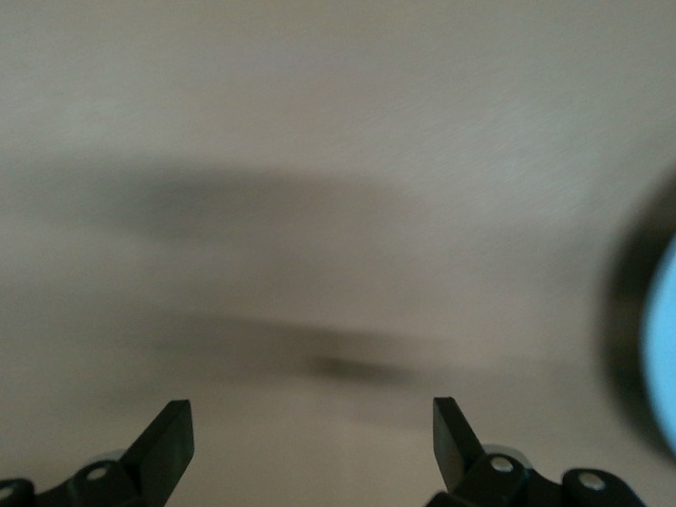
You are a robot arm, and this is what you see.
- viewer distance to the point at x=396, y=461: 8.8 inches.
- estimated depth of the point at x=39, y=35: 7.6 inches.
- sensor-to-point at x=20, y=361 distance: 8.8 inches.
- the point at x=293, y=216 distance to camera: 8.0 inches.
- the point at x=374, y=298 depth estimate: 8.3 inches.
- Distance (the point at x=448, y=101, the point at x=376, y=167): 1.8 inches.
